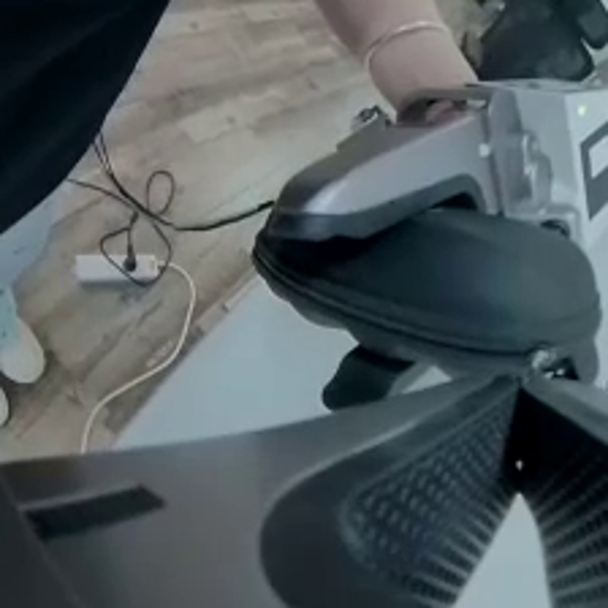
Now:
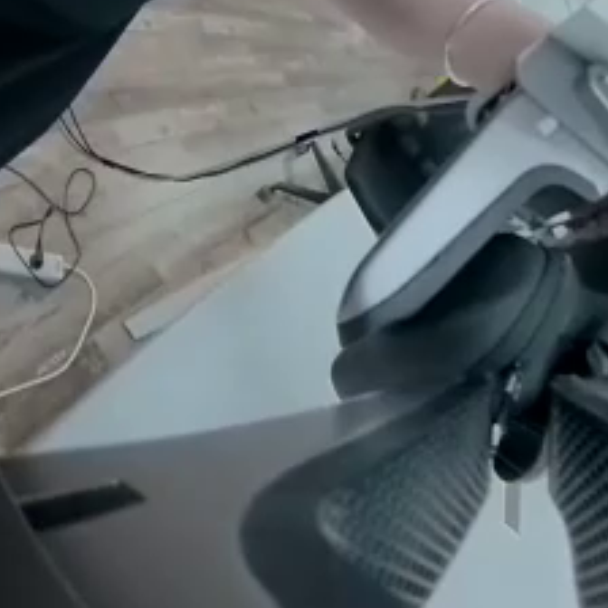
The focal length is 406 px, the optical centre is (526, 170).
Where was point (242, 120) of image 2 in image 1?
[305, 97]
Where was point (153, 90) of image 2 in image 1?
[212, 86]
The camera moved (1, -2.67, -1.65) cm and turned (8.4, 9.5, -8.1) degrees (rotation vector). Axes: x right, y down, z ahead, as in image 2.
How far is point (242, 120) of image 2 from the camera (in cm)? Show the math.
In image 1: (305, 97)
Lens distortion: too large to triangulate
Depth by eye: about 143.1 cm
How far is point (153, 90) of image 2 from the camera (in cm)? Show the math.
In image 1: (212, 86)
Lens distortion: too large to triangulate
Depth by eye: about 105.5 cm
